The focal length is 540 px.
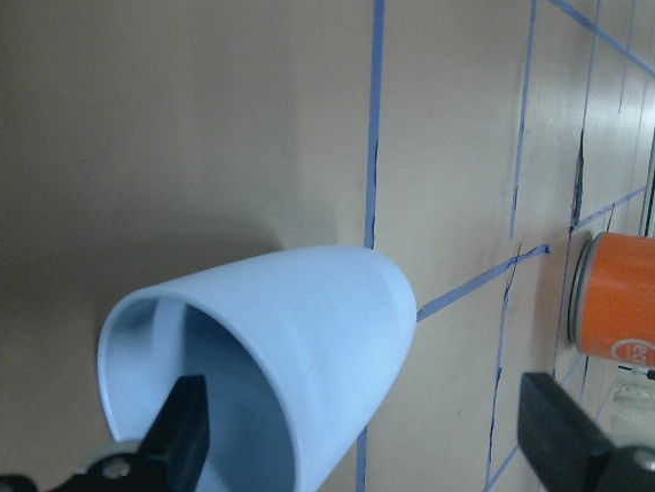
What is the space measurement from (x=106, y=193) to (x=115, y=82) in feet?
0.108

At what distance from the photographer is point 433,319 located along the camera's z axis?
37.0 centimetres

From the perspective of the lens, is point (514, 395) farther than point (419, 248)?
Yes

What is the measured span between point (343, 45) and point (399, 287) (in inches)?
4.56

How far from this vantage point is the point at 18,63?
0.136 m

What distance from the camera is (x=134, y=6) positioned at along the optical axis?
0.159m

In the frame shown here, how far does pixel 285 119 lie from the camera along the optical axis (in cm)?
22.0

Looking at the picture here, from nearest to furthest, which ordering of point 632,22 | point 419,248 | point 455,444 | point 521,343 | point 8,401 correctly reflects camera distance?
point 8,401 < point 419,248 < point 455,444 < point 521,343 < point 632,22

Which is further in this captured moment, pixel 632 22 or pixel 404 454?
pixel 632 22

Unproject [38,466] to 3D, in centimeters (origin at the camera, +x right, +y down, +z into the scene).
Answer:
(-8.5, 6.5, 15.5)

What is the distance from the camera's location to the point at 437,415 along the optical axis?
403 millimetres

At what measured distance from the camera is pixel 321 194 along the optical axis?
0.809 feet

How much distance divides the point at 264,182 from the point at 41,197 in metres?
0.088

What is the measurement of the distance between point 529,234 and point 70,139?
46.2 centimetres

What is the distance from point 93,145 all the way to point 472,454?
44.5 centimetres

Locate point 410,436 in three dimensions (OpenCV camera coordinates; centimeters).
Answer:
(5.7, 13.1, 36.8)

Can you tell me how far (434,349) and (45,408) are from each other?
10.85 inches

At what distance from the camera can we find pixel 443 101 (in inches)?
13.07

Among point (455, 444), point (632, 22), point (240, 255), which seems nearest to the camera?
point (240, 255)

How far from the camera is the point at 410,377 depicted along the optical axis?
354 millimetres

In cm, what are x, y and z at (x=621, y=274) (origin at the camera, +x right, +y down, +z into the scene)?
(37.9, 3.7, 69.3)

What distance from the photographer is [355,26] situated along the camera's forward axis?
24.9cm

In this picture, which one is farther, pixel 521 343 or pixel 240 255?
pixel 521 343
